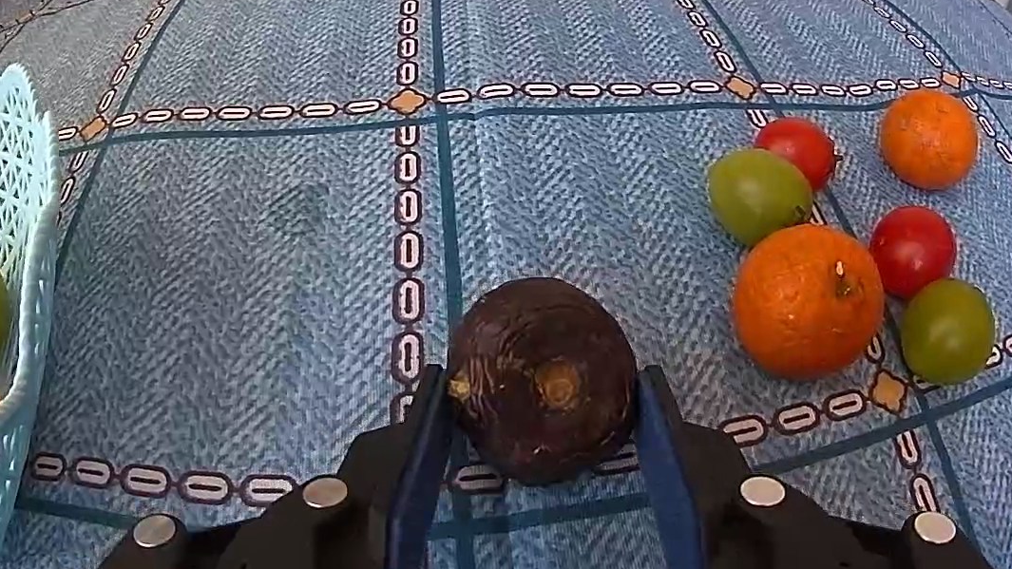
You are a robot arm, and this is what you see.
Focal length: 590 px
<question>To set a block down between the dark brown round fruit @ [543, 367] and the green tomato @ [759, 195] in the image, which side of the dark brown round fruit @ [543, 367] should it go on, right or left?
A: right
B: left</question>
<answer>A</answer>
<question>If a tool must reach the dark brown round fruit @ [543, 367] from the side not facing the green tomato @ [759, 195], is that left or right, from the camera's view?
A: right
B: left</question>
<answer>B</answer>
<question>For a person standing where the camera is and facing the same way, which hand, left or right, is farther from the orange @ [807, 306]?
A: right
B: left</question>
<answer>B</answer>
